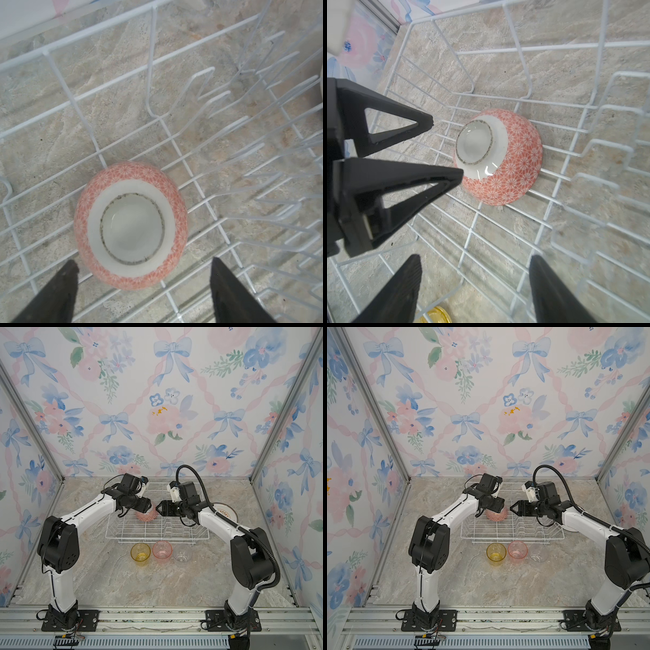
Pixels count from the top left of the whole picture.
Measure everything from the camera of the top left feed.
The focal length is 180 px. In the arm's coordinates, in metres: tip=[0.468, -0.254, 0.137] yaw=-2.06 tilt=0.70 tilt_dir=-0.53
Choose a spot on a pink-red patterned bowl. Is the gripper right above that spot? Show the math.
Pink-red patterned bowl: pixel (130, 226)
Spot straight below the gripper: (137, 254)
Error right in the picture ≈ -0.004 m
Error up in the picture ≈ 0.018 m
Picture right, in the arm's axes = (cos(yaw), sin(yaw)) = (cos(-2.06), sin(-2.06)) = (-0.470, -0.883)
Picture up, in the arm's axes = (-sin(yaw), cos(yaw)) = (0.883, -0.470)
Move = error right * picture right + error up * picture up = -0.004 * (-0.470, -0.883) + 0.018 * (0.883, -0.470) = (0.018, -0.005) m
New position = tip + move = (0.468, -0.254) + (0.018, -0.005) = (0.486, -0.259) m
Length of the move = sqrt(0.018^2 + (-0.005)^2) = 0.019 m
Lined up (within 0.02 m)? 0.019 < 0.02, so yes
